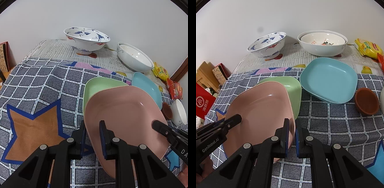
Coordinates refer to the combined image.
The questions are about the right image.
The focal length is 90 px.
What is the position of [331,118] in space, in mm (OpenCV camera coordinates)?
(91, 52, 173)

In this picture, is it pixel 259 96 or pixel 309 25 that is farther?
pixel 309 25

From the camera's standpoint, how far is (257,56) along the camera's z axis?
32.5 cm

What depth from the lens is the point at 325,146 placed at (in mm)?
67

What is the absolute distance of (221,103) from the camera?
0.272 m

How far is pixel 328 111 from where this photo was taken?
0.183m

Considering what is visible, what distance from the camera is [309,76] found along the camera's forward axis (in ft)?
0.792

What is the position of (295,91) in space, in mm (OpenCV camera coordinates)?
(13, -5, 203)

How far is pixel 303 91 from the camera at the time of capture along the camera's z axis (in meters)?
0.228

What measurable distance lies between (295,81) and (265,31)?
1.209 feet

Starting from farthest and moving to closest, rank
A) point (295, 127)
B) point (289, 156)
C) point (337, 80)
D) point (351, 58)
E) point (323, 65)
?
point (351, 58)
point (323, 65)
point (337, 80)
point (289, 156)
point (295, 127)

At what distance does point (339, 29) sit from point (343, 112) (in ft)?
1.314

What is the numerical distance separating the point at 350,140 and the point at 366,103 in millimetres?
102

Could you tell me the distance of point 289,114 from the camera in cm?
12.2

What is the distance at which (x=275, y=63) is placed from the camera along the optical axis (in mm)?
333

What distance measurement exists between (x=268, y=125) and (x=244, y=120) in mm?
60

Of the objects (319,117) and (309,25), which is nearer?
(319,117)
